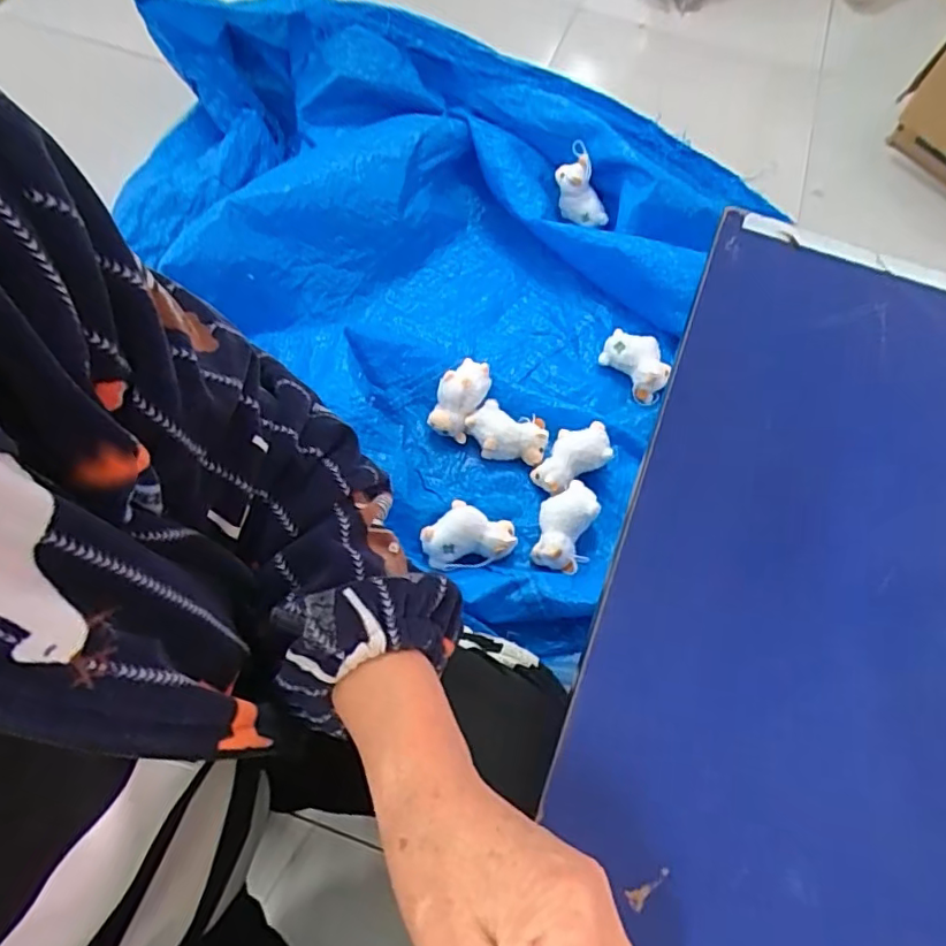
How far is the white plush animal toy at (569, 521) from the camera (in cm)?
89.4
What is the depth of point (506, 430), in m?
0.934
